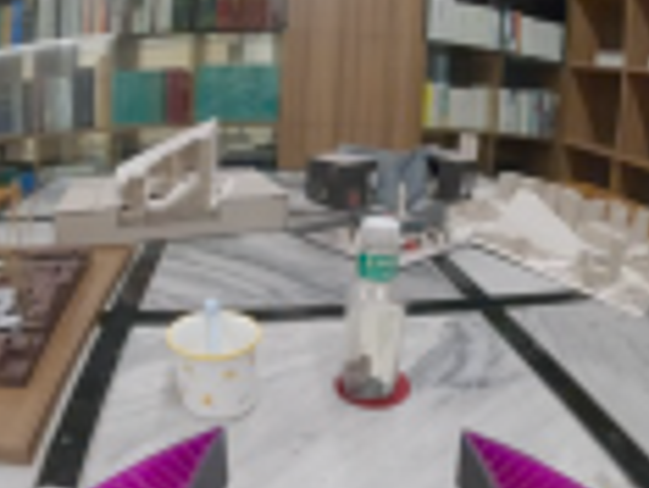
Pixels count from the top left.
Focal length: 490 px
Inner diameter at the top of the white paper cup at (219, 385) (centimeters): 8.7 cm
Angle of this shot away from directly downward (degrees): 70 degrees
